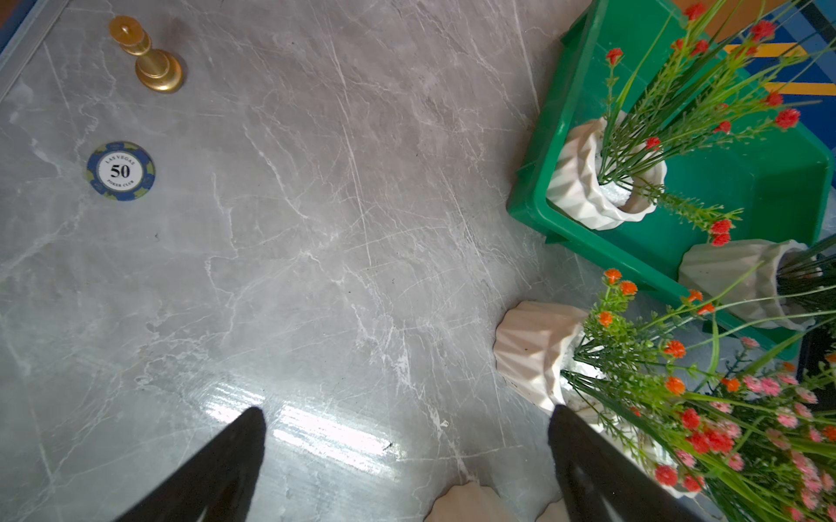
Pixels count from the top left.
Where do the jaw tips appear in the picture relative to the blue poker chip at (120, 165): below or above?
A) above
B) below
B) below
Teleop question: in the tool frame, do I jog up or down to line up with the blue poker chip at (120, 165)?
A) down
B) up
B) up
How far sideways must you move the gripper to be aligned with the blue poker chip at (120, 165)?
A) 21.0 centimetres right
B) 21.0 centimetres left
B) 21.0 centimetres left
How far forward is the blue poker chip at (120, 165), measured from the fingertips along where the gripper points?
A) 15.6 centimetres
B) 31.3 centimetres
A) 15.6 centimetres
